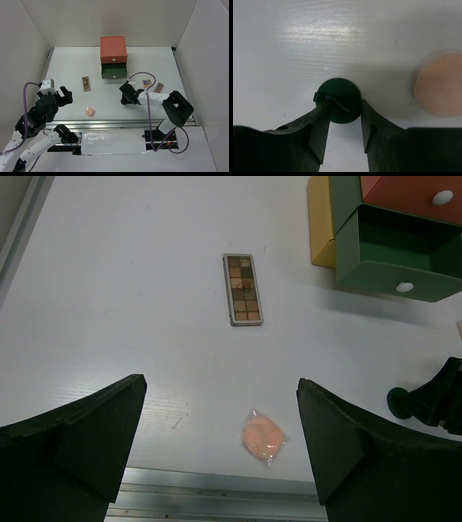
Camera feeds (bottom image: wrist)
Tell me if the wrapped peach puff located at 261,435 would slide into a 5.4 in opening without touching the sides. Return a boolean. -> true
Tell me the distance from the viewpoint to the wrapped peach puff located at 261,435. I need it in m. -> 0.396 m
